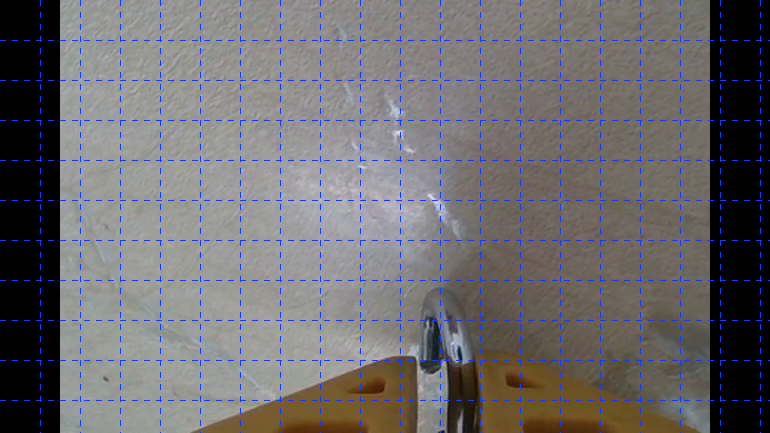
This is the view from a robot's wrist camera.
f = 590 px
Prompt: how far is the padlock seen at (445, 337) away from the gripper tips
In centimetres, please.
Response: 1.0 cm

